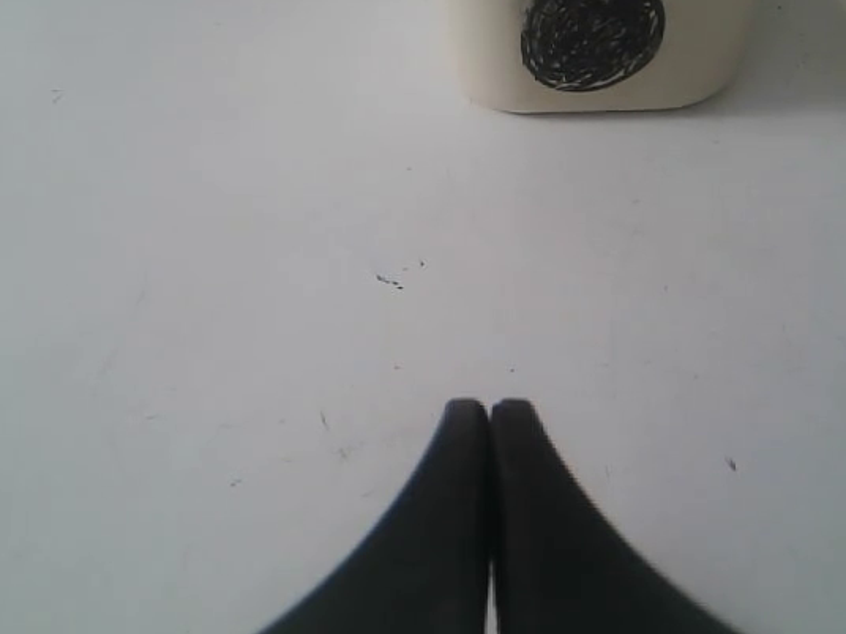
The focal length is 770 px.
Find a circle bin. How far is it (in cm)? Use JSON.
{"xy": [583, 7], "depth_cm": 34.9}
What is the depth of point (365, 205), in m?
0.358
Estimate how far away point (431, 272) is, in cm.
32.3
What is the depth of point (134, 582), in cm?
22.9
